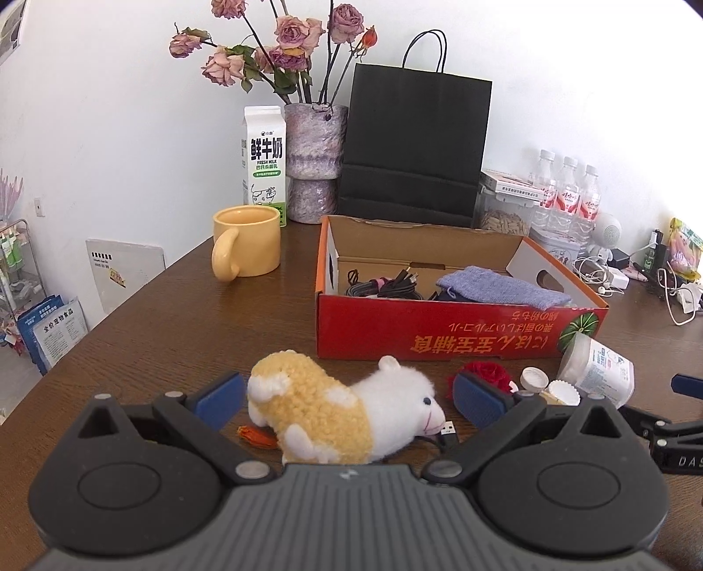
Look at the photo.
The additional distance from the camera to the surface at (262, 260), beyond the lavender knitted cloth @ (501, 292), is 10.3 cm.
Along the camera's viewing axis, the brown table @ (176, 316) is 33.9 cm out.
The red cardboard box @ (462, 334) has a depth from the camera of 29.0 cm.
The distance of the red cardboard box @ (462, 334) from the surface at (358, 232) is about 24.1 cm.
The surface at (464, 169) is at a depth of 53.7 cm.
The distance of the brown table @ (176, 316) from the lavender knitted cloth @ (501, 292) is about 36.3 cm.
